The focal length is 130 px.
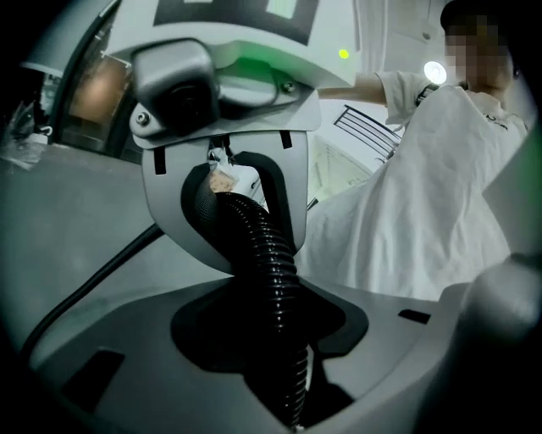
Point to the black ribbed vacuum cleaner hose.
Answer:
[264,248]

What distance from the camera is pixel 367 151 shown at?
2.31m

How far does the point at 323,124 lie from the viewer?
8.422 feet

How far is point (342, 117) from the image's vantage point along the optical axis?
2.54 metres

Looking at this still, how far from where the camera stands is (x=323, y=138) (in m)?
2.71

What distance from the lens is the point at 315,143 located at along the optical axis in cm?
295.3

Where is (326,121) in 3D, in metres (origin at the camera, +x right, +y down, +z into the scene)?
(1.349, -2.227, 2.546)

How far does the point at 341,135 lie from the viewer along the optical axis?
2.55 meters

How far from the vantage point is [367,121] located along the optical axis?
89.96 inches

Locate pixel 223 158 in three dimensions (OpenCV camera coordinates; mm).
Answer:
(-791, -922, 1976)

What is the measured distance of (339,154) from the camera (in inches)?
105.04
